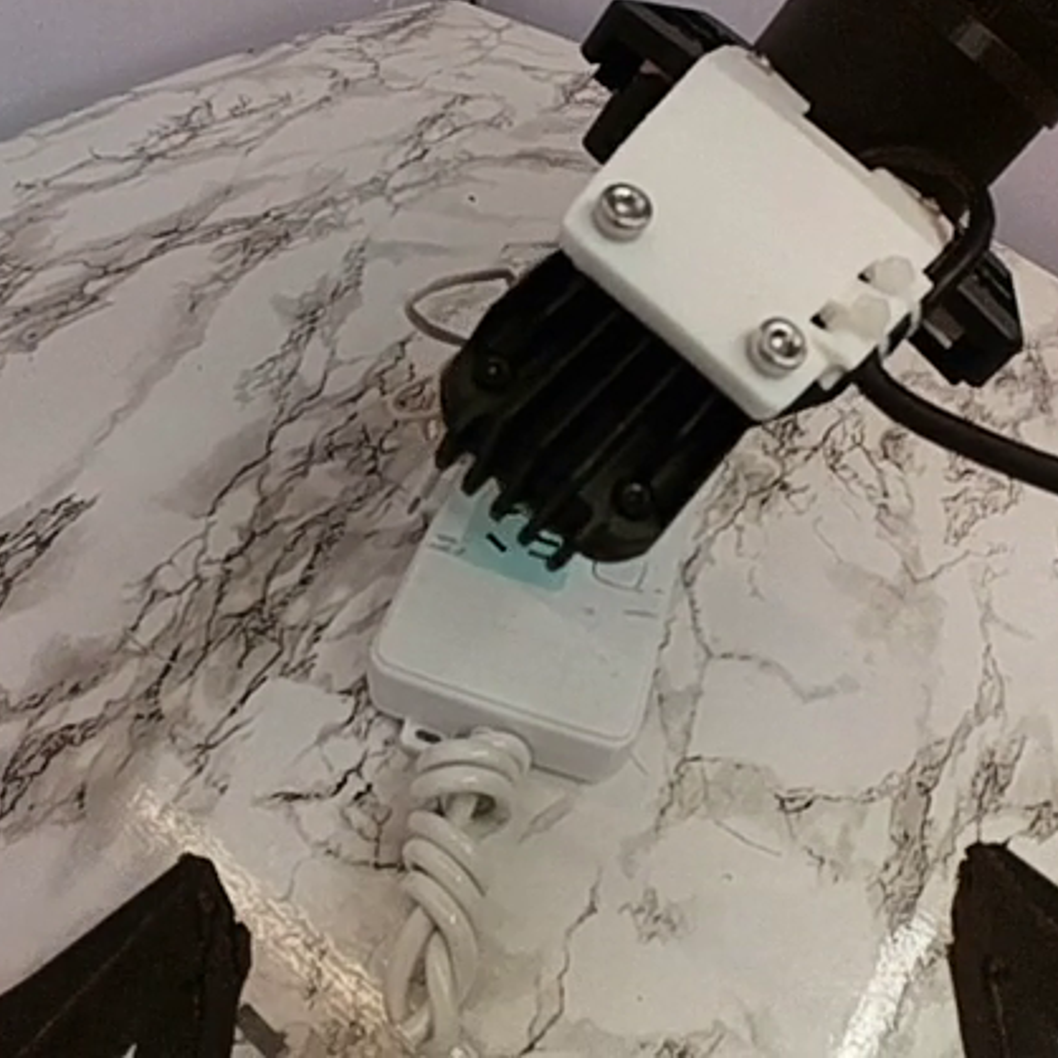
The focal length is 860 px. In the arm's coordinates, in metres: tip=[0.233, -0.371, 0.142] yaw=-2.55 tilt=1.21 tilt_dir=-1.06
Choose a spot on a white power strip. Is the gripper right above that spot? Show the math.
White power strip: at (504, 641)
Going straight down, the gripper lands at: (491, 1031)
Error right in the image: about -0.005 m
Error up in the image: about 0.104 m
Image right, in the arm's axes = (cos(yaw), sin(yaw)) = (cos(-2.55), sin(-2.55)) = (-0.830, -0.558)
Image up, in the arm's axes = (-sin(yaw), cos(yaw)) = (0.558, -0.830)
Move = error right * image right + error up * image up = -0.005 * (-0.830, -0.558) + 0.104 * (0.558, -0.830) = (0.062, -0.084) m
Goal = tip + move = (0.233, -0.371) + (0.062, -0.084) = (0.295, -0.455) m
Distance to move = sqrt(0.062^2 + (-0.084)^2) = 0.104 m
Lined up (within 0.02 m)? 0.104 >= 0.02, so no
